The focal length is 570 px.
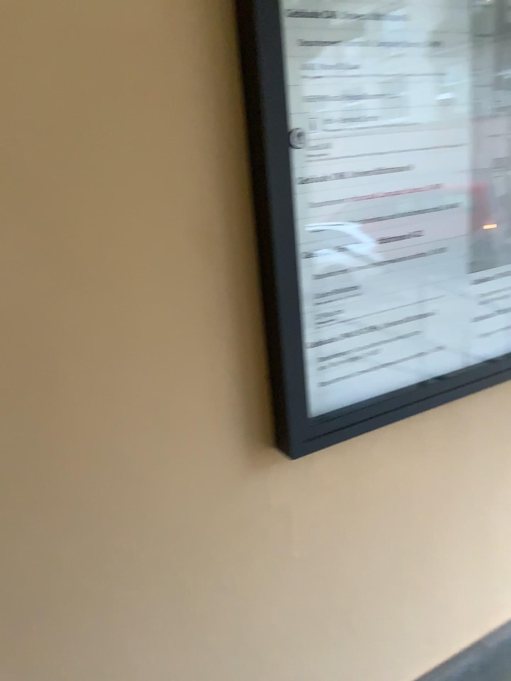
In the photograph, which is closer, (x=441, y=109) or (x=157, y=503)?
(x=157, y=503)

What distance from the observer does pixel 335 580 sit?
1272 mm

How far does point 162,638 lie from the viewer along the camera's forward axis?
1.06 metres

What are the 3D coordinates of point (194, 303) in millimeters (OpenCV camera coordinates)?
(-100, -50, 947)

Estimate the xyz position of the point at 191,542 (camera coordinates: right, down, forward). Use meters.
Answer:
(-0.12, 0.39, 1.04)

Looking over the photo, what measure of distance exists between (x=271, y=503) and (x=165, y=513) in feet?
0.74

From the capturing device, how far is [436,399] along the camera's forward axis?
121 centimetres

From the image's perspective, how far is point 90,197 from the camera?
2.71ft

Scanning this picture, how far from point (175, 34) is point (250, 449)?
71 cm

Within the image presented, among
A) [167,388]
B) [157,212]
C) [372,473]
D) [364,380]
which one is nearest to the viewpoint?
[157,212]

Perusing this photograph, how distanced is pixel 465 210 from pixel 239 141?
50cm

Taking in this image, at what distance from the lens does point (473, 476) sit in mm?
1384

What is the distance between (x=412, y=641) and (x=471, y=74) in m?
1.32

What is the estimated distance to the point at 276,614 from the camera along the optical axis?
1193 millimetres

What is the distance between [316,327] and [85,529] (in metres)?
0.53

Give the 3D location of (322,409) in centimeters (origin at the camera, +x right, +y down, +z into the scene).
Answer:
(13, 15, 110)

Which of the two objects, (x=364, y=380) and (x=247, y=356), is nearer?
(x=247, y=356)

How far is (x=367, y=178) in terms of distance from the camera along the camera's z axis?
3.44 feet

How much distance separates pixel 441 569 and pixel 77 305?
116 cm

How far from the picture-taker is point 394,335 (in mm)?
1137

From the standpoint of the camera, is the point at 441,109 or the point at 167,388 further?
the point at 441,109

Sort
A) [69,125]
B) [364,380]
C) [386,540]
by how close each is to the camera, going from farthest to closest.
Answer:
[386,540] > [364,380] > [69,125]

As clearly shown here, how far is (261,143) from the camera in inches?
35.4
